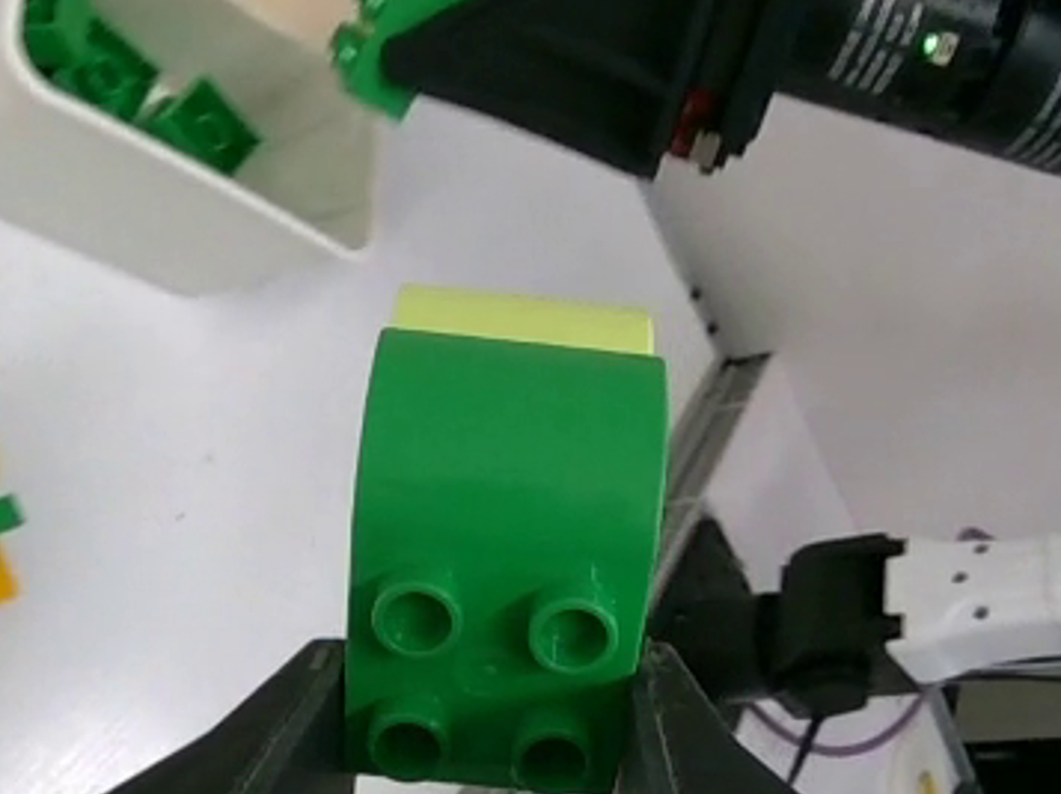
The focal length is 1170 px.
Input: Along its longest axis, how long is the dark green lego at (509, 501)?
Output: I'd say 2.0 inches.
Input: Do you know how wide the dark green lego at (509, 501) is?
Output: Probably around 1.2 inches.
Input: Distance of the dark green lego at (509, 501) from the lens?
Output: I'd say 4.8 inches.
